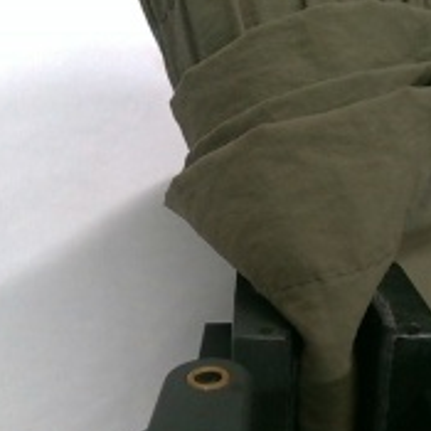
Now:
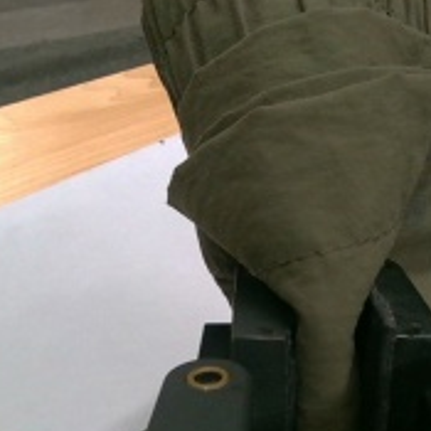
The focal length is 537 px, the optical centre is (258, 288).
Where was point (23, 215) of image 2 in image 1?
out of view
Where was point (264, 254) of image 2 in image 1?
on the gripper
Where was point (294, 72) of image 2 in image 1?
moved
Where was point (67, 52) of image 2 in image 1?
out of view
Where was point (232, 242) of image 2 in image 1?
on the gripper
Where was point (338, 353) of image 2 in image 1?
moved
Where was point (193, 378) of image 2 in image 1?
on the gripper
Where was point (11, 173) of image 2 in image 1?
out of view
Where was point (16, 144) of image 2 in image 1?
out of view
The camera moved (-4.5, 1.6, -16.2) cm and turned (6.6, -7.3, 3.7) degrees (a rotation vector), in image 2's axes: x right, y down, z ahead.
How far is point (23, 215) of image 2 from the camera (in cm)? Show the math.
Same point in image 1: out of view, so can't triangulate
Depth by eye ~ 31.1 cm
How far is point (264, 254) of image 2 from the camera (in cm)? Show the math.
Same point in image 1: it moves with the camera, so can't triangulate
Depth by eye ~ 8.9 cm
